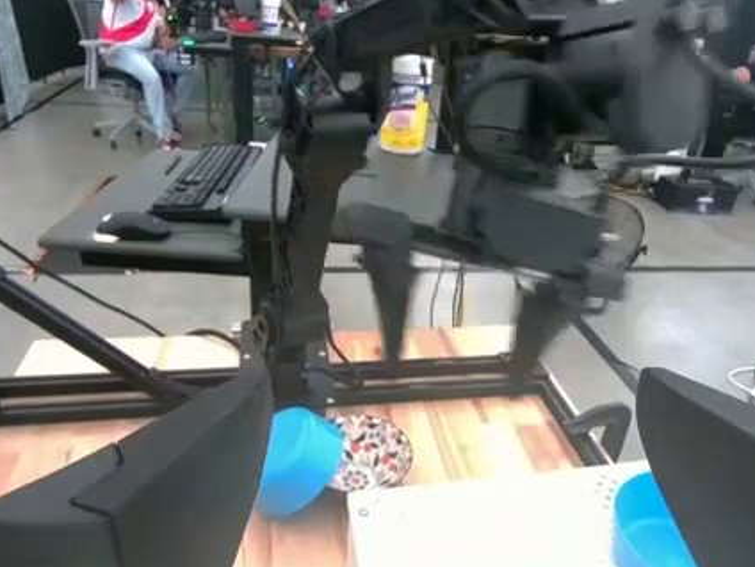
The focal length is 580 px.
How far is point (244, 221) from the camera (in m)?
1.005
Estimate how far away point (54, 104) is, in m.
5.324
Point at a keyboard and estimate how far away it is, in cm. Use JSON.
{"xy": [189, 202], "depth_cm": 111.5}
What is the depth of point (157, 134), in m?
4.433
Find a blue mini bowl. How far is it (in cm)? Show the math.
Location: (305, 444)
Edges: (293, 511), (313, 412)
Span in pixels = √((313 − 293)² + (511 − 412)²) = 101 px
Real span ≈ 10.2 cm
Depth = focal length × real span ÷ span in pixels = 580 × 10.2 ÷ 101 = 58.6 cm
